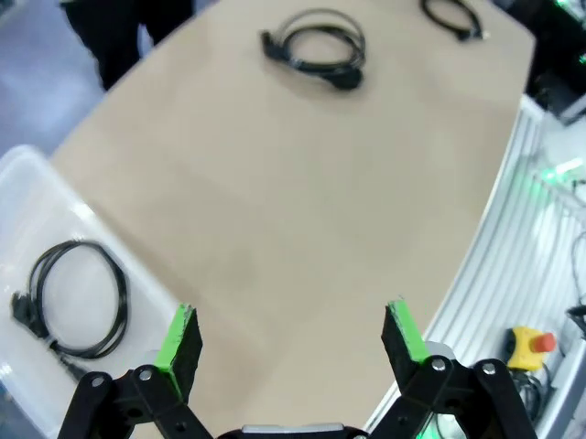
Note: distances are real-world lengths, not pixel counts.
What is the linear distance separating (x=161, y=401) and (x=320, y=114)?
44.3cm

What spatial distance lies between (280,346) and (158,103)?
1.263 ft

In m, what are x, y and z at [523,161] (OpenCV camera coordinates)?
(0.553, -0.155, 0.651)

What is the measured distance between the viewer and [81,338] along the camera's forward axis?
1.144 feet

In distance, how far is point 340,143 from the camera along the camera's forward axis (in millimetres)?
453

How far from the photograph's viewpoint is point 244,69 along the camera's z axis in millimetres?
477

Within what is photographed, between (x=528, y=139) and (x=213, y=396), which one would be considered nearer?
(x=213, y=396)

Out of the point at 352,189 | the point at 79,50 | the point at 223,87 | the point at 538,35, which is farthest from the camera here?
the point at 79,50

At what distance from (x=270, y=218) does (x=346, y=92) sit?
231mm

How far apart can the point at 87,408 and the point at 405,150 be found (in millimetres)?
475

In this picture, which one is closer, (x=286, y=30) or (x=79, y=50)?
(x=286, y=30)

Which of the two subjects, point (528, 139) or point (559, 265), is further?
point (528, 139)

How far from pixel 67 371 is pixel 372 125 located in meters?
0.54

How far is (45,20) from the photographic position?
1.58m

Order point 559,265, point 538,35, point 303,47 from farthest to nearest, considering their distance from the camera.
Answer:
1. point 538,35
2. point 559,265
3. point 303,47

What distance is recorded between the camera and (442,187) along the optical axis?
0.45m

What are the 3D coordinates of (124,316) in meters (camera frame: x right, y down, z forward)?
(-0.196, 0.106, 0.344)

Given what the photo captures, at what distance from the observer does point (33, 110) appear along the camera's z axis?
55.22 inches

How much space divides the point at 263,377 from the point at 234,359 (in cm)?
4.0

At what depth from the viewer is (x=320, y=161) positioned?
44.3 cm

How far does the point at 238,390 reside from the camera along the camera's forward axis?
0.36 metres

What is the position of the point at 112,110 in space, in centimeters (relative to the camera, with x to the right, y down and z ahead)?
(-28.1, -18.1, 44.6)

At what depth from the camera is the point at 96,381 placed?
0.09 metres
